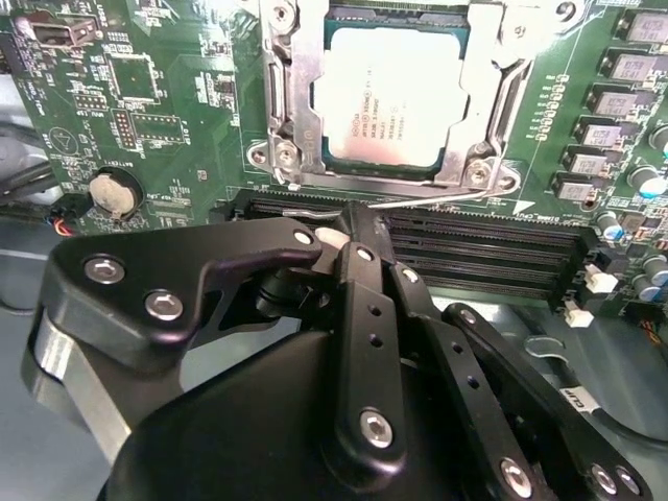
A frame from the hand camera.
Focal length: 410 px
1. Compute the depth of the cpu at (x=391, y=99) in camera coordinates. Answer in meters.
0.134
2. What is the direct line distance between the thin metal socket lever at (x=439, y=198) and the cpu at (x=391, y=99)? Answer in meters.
0.046
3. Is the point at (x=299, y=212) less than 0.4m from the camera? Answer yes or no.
yes
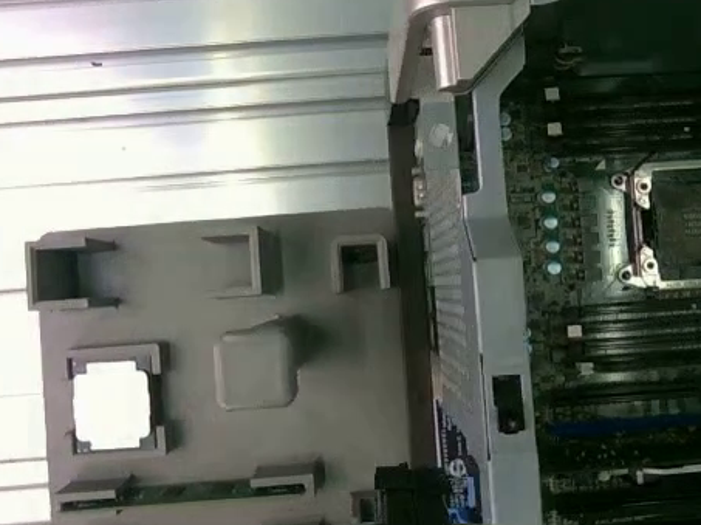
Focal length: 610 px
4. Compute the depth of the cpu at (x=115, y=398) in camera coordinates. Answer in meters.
0.354
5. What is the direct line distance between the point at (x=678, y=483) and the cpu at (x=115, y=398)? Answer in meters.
0.300
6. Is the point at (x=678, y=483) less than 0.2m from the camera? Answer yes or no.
no
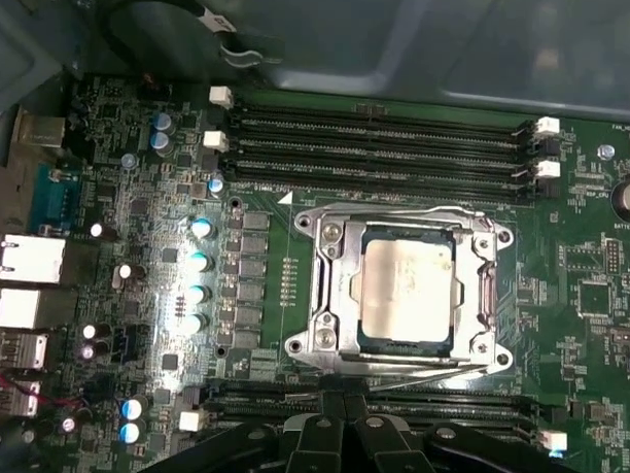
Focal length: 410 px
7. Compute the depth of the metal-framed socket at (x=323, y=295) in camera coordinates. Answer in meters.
0.182
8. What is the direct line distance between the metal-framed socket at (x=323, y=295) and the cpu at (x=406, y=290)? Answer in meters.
0.037
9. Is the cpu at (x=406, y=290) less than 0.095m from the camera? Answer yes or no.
no
